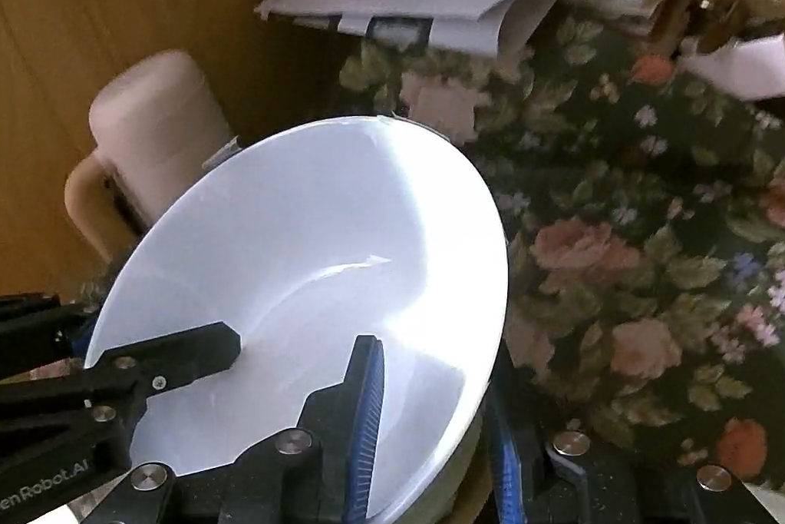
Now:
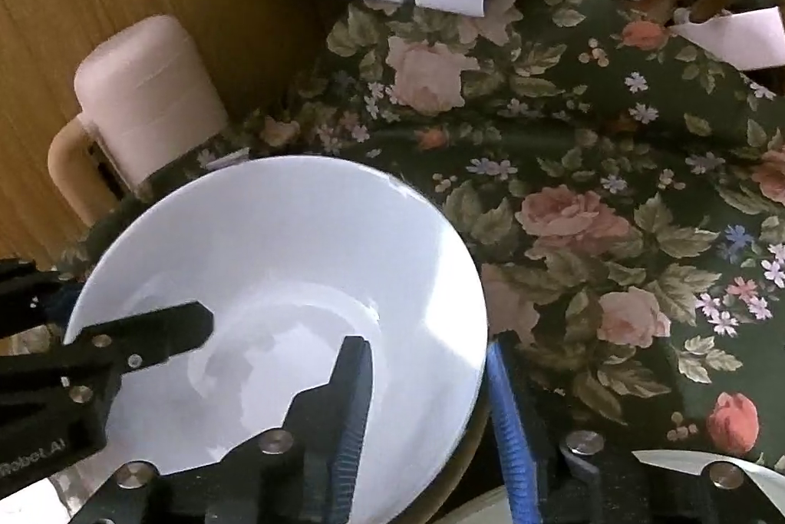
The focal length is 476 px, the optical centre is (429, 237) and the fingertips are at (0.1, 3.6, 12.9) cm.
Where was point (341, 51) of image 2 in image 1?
[353, 85]
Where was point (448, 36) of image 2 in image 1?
[461, 72]
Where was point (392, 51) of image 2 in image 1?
[405, 86]
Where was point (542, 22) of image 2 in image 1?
[554, 60]
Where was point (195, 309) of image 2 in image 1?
[219, 329]
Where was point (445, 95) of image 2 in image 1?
[458, 130]
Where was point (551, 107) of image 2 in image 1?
[562, 142]
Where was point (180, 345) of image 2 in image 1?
[206, 367]
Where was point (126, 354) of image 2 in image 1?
[150, 376]
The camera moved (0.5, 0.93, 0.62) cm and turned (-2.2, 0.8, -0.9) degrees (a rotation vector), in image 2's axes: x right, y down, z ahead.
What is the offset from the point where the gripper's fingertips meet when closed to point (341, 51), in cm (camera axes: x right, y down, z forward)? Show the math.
Match in image 1: (353, 85)
Lens distortion: too large to triangulate
Depth ~ 28.1 cm
Right of the camera ~ -5.6 cm
Down from the camera ~ -11.8 cm
From the fingertips = (right, down, depth) - fingertips = (-5.6, -11.8, 28.1) - (0.1, 3.6, 12.9) = (-5.7, -15.4, 15.2) cm
Between the fingers? no
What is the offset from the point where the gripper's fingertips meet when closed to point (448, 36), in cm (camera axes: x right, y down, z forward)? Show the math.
Match in image 1: (461, 72)
Lens distortion: too large to triangulate
Depth ~ 24.2 cm
Right of the camera ~ 1.0 cm
Down from the camera ~ -10.9 cm
From the fingertips = (right, down, depth) - fingertips = (1.0, -10.9, 24.2) - (0.1, 3.6, 12.9) = (0.9, -14.5, 11.3) cm
Between the fingers? no
